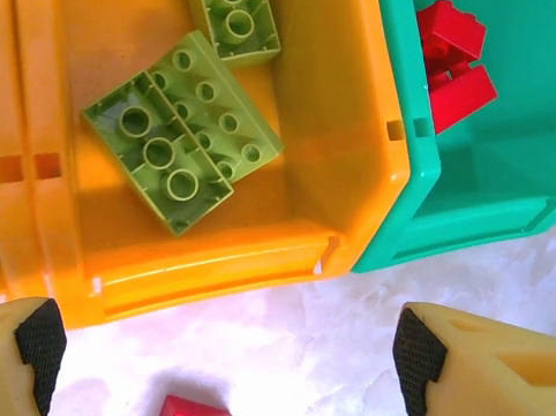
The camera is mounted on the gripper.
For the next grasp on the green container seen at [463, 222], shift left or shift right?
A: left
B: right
B
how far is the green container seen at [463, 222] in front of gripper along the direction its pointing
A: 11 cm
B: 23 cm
A
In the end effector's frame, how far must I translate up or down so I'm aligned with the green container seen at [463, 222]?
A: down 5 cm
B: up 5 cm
A
